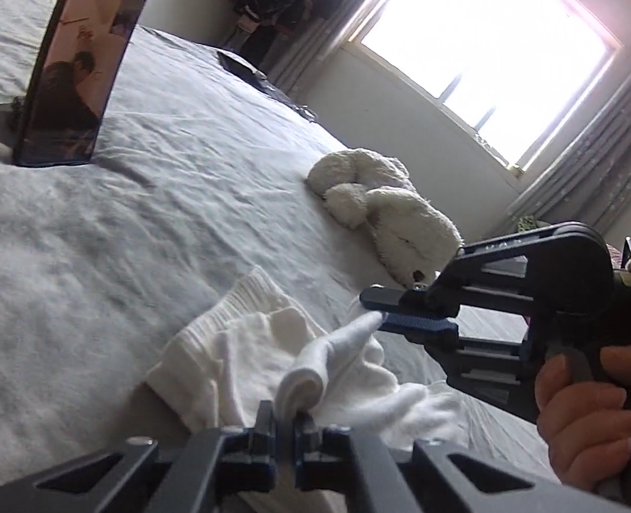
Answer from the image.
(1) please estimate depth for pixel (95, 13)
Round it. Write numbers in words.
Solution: Twenty-three centimetres.
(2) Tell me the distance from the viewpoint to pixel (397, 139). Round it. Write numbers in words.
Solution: Two hundred fifty-five centimetres.
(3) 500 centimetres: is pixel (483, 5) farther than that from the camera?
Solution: No.
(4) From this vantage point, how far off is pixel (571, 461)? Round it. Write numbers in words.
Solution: Thirteen centimetres.
